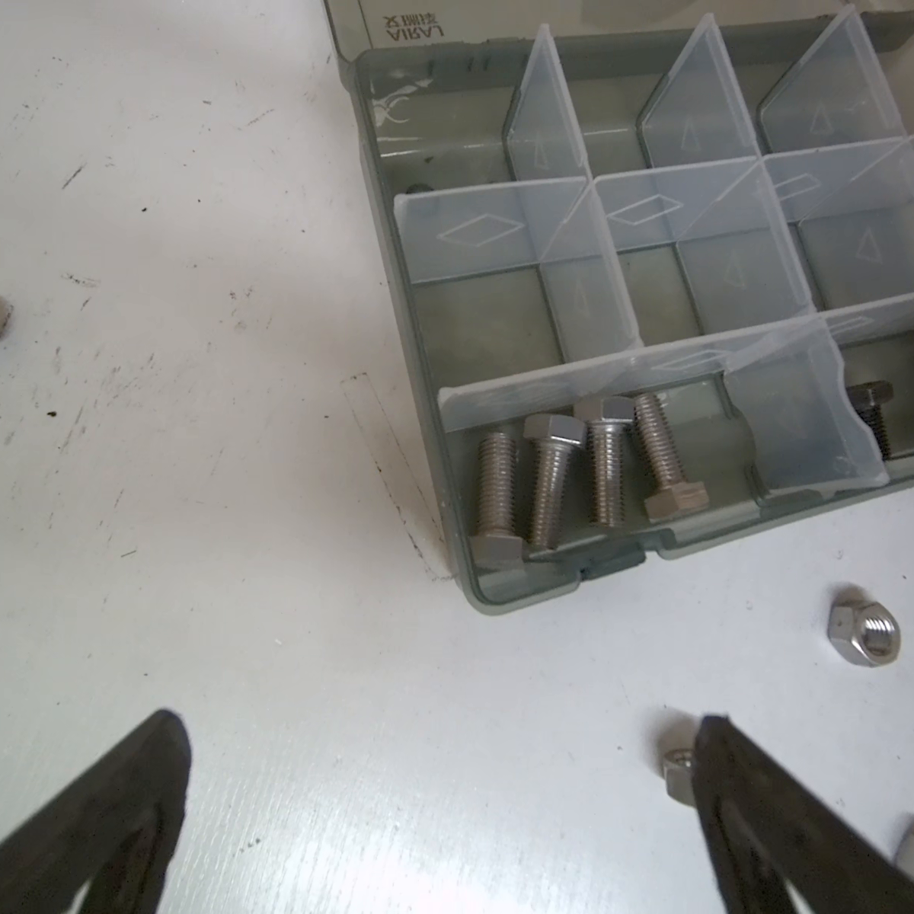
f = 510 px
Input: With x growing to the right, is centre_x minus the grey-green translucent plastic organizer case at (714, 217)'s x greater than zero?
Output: No.
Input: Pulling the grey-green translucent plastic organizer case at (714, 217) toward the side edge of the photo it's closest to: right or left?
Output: Right.
